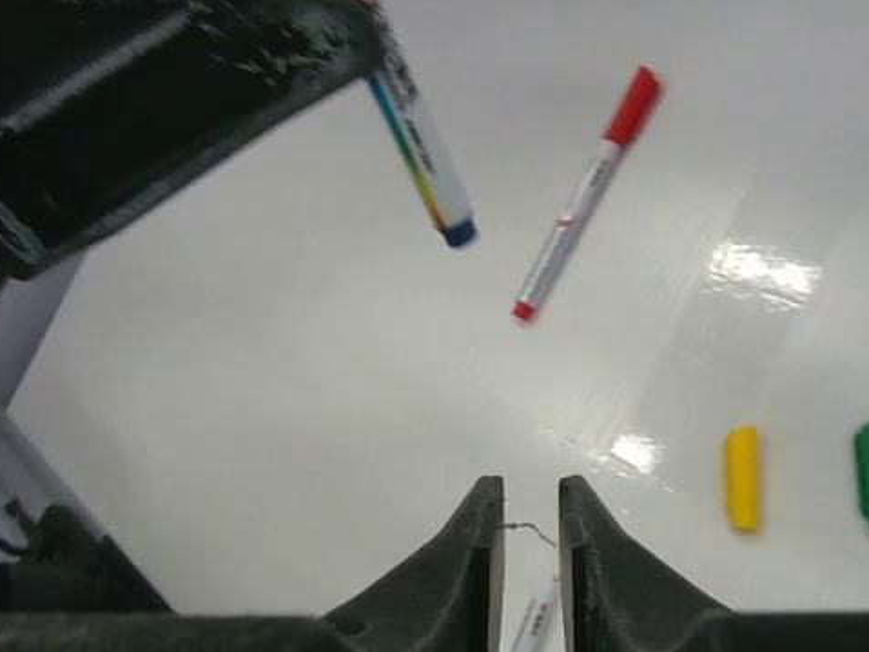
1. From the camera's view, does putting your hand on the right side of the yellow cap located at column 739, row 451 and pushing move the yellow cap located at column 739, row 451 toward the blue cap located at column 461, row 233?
yes
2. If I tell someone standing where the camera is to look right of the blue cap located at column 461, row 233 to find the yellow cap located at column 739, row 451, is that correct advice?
yes
